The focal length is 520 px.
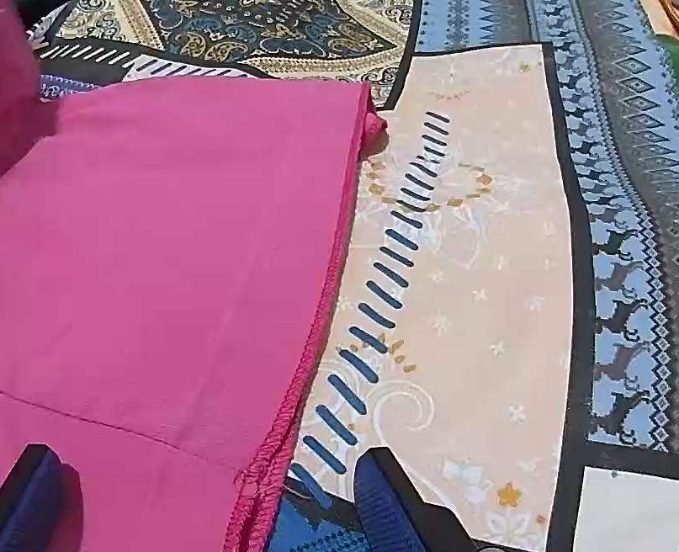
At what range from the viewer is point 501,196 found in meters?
0.202

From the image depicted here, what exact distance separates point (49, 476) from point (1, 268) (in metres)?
0.085

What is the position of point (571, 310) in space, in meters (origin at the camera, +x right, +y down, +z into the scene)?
(0.075, 0.009, 0.153)

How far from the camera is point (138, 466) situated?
0.344 ft

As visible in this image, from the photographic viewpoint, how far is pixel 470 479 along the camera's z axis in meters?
0.125

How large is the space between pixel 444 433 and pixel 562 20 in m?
0.316

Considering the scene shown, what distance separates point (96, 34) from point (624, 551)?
1.240 feet

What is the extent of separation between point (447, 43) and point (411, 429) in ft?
0.942

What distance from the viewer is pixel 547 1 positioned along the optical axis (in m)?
0.328

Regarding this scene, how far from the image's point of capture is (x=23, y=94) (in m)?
0.199

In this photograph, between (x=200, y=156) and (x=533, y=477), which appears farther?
(x=200, y=156)

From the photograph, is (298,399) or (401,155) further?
(401,155)

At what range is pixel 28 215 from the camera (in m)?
0.161

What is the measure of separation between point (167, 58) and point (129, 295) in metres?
0.208

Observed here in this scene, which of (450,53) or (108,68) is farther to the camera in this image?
(450,53)

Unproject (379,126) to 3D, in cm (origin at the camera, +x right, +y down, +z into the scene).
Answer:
(2.2, -7.2, 24.6)

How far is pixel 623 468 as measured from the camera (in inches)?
4.69

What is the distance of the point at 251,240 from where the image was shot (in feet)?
0.539

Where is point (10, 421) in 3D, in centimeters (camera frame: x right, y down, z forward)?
(-7.9, 3.5, 10.5)

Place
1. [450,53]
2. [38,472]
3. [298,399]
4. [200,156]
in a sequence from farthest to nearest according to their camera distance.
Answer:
[450,53], [200,156], [298,399], [38,472]

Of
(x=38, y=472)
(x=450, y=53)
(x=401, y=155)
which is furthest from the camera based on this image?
(x=450, y=53)

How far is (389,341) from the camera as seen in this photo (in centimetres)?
15.5

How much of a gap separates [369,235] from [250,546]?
120 millimetres
